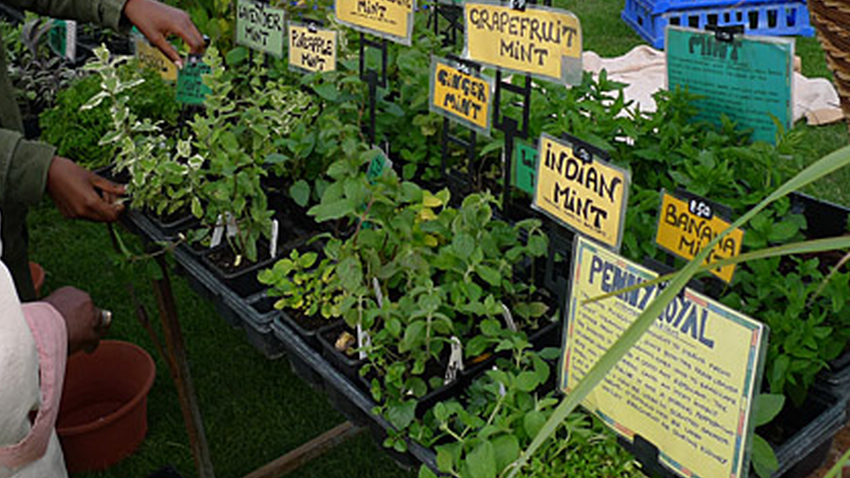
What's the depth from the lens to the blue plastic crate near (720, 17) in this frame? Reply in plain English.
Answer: Estimated at 4.32 m.
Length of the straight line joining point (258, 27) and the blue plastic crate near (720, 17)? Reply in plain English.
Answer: Estimated: 2.47 m.
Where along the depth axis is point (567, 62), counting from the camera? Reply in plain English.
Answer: 1.79 m from the camera.
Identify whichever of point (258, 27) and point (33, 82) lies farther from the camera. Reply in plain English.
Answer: Point (33, 82) is further away.
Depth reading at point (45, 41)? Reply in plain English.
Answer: 2.97 m or so.
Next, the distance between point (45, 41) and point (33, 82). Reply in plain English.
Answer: Straight line: 0.14 m.
